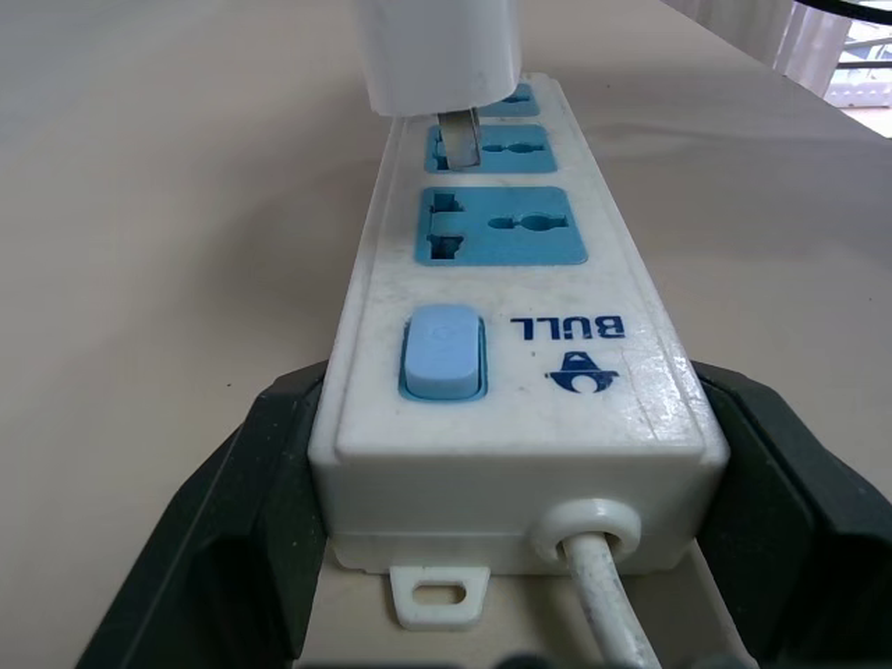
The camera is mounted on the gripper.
**Question:** Please give distance of the charger from the blue switch.
**Answer:** 40 millimetres

**Question:** How wide is the blue switch, for grasping purposes?
**Answer:** 12 millimetres

